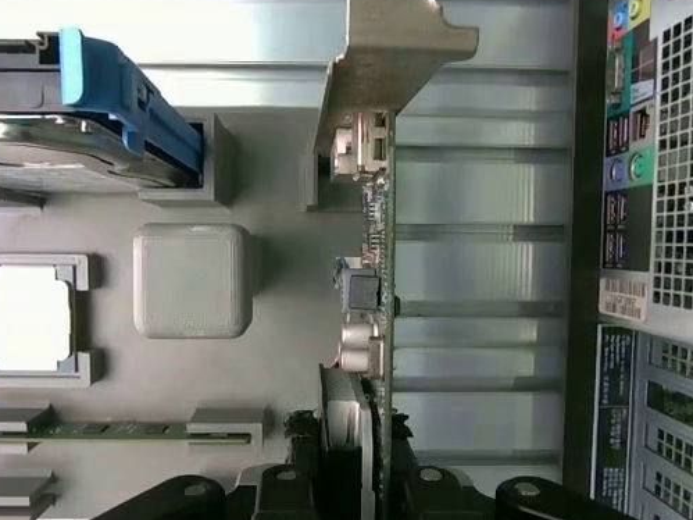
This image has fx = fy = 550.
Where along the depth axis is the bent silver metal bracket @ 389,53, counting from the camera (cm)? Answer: 10.0
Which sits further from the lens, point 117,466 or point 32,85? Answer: point 117,466
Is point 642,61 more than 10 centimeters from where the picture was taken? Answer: Yep.
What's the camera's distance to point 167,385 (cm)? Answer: 27.2
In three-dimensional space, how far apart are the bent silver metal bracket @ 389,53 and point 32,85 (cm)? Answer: 8.1
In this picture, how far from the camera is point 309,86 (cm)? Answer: 27.8
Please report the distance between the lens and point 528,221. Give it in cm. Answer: 28.6
